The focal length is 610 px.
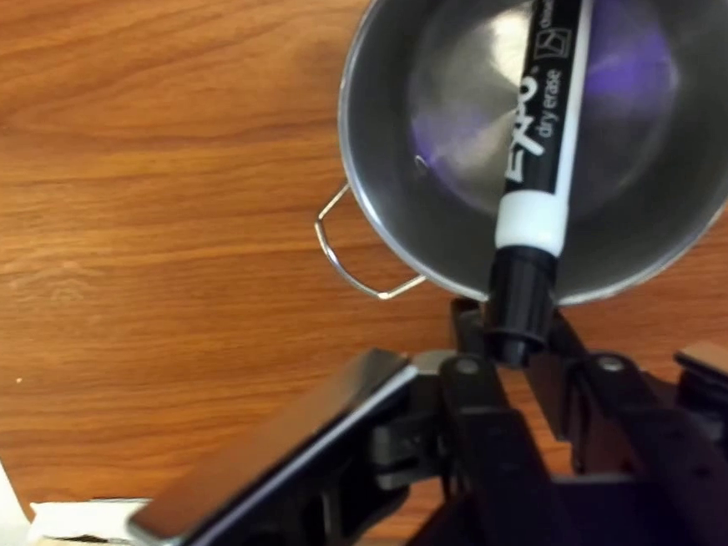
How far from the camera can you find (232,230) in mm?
257

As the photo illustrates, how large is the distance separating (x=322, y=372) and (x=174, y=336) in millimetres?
69

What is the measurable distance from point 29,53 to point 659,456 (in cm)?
26.1

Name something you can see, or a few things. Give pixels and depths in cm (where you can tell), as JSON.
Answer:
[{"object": "silver bowl", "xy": [376, 77]}, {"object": "marker", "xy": [548, 111], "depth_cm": 15.6}, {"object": "reddish-brown table", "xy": [120, 176], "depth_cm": 25.9}]

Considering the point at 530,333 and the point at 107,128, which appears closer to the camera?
the point at 530,333

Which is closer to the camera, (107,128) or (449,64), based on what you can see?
(449,64)

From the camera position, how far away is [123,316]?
11.22 inches

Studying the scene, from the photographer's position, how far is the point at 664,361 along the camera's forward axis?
0.766 feet

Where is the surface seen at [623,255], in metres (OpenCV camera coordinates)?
(0.074, -0.005, 0.170)

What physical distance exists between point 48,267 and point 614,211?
0.786 ft

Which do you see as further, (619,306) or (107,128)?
(107,128)

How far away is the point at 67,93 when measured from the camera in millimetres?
250

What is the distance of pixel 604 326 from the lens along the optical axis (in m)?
0.234

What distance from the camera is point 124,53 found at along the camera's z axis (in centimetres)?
23.9

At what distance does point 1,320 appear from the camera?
0.985 feet

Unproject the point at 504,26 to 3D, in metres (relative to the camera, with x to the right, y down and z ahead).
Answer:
(0.047, -0.082, 0.201)

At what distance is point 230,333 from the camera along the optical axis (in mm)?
275

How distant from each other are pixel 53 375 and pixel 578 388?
0.266 m
